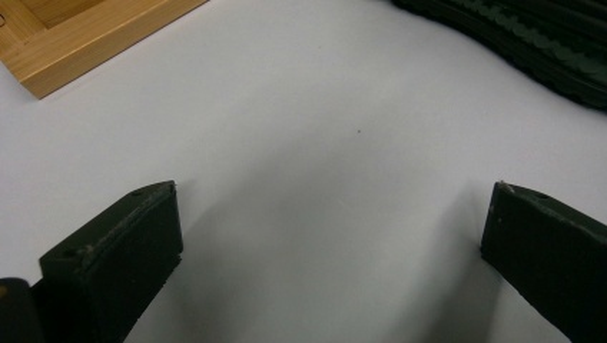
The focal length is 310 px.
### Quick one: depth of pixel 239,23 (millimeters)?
144 millimeters

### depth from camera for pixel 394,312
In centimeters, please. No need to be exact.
9 centimeters

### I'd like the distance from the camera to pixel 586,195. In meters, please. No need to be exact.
0.11 meters

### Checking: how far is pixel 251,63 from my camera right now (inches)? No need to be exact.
5 inches

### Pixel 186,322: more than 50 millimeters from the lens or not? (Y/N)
Y

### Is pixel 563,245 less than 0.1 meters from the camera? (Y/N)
Y

